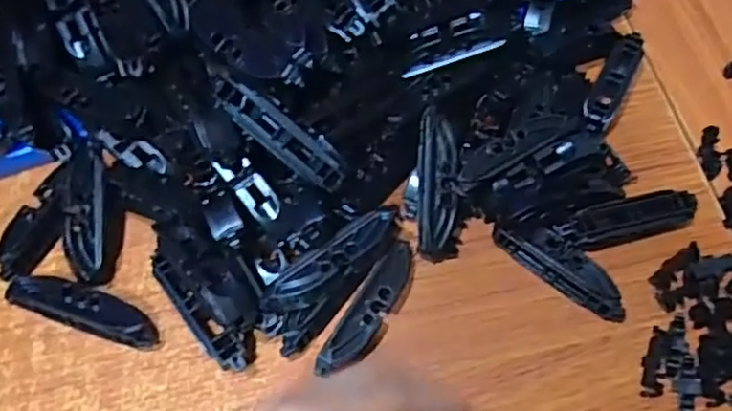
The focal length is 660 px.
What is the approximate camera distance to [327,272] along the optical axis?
0.33 m

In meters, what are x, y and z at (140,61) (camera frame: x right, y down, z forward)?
(-0.113, -0.072, 0.354)

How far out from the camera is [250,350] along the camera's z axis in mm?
347

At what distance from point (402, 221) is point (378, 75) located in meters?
0.09

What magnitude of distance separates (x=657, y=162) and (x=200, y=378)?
29.0 cm

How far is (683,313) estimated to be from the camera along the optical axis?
33.6 centimetres

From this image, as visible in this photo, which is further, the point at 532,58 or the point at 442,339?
the point at 532,58

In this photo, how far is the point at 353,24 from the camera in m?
0.34

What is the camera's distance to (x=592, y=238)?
1.147ft

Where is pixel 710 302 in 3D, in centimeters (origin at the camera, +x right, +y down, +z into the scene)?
(18.6, 5.2, 33.7)

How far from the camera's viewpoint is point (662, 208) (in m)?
0.35

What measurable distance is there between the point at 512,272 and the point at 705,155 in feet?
0.48

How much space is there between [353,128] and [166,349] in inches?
5.99

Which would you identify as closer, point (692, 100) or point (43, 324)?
point (43, 324)

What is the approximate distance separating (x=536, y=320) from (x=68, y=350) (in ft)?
0.80

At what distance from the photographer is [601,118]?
0.39 m

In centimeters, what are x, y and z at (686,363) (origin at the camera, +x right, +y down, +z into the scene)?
(16.5, 8.1, 32.0)

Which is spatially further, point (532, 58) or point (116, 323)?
point (532, 58)

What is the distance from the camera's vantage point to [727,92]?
1.350ft

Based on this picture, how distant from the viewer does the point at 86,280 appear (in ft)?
1.19

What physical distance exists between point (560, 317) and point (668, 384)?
0.06m
